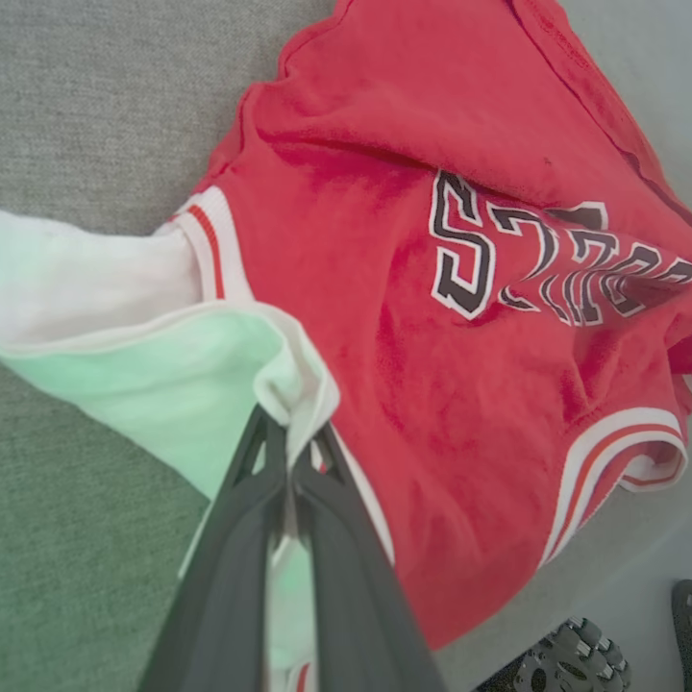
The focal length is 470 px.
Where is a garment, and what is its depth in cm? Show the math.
Pixel: (435, 270)
Endpoints: (243, 98), (553, 557)
Span in pixels = sqrt((553 - 243)^2 + (557 - 98)^2) = 554 px
True span ≈ 20.1 cm
Depth = focal length * true span / span in pixels = 470 * 20.1 / 554 = 17.1 cm
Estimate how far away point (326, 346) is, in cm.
14.7
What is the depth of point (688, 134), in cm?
36.2
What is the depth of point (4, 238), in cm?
11.4
